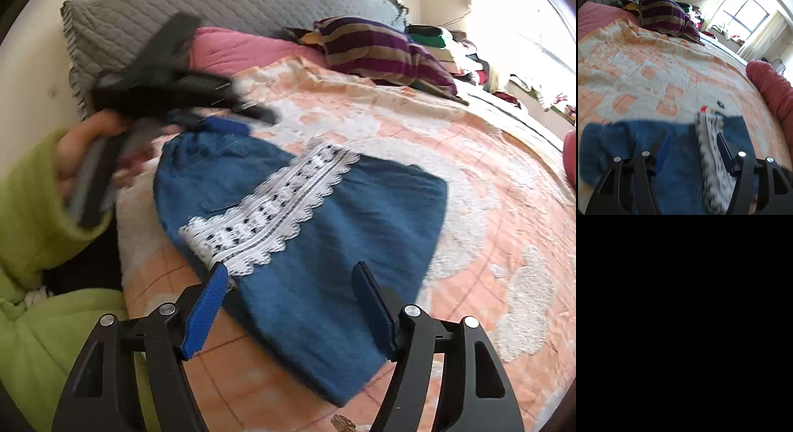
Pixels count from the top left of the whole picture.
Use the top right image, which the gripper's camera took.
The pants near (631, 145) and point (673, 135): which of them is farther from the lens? Point (673, 135) is further.
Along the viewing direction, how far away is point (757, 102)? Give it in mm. Maybe 514 millimeters.
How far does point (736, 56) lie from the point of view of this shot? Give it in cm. Maybe 118.5 centimeters.
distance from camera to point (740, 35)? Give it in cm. Roughly 219.6 centimeters.
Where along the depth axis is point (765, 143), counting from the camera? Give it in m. Estimated at 0.300 meters.
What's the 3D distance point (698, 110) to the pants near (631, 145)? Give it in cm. The distance is about 18.9 centimeters.
